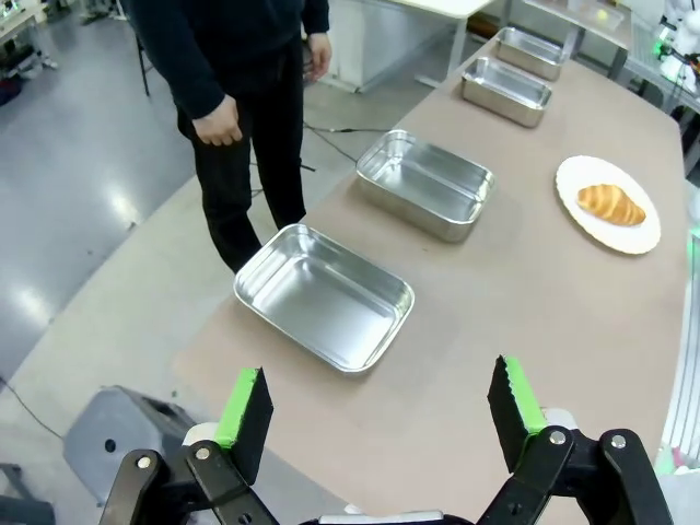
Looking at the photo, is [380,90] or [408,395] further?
[380,90]

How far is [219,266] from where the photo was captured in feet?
5.25

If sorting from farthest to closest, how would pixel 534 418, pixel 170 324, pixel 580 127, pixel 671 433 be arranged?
pixel 170 324 → pixel 580 127 → pixel 671 433 → pixel 534 418

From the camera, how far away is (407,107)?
2161mm

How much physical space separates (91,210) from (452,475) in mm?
2082

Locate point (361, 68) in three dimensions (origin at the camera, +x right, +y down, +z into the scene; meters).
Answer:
(0.062, -1.151, 2.089)

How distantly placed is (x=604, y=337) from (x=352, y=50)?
2071 millimetres

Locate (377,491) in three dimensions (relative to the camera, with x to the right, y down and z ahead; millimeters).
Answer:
(29, 234, 372)

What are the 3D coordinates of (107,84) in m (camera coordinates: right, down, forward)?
(-1.885, -1.426, 2.444)

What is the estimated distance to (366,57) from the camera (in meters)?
2.05

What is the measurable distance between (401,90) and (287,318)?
2.14m

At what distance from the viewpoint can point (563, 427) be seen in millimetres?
100

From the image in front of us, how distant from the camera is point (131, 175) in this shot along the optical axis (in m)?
1.88

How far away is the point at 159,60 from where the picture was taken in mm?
601

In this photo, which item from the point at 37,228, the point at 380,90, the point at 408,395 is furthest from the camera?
the point at 380,90

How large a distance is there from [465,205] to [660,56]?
200.9cm

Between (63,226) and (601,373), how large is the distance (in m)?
2.27

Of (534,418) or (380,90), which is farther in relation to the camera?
(380,90)

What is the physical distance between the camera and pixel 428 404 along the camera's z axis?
42.5 centimetres

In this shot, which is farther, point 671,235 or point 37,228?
point 37,228

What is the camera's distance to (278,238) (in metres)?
0.48

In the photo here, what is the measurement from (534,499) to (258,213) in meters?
1.74

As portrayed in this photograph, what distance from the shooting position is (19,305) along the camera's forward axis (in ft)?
4.78
